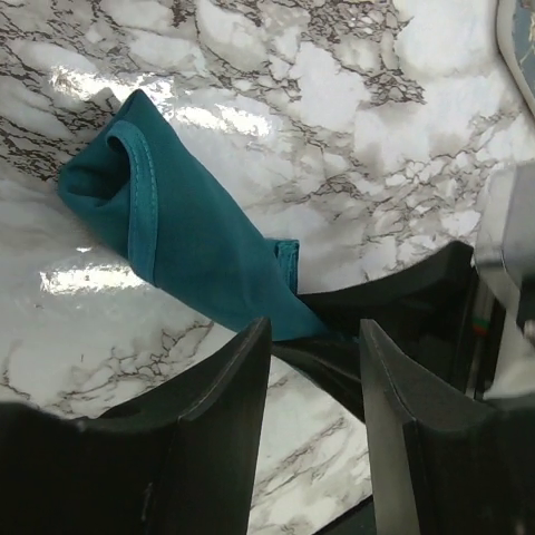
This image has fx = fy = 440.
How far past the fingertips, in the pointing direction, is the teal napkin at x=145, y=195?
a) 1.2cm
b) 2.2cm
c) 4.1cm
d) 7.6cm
c
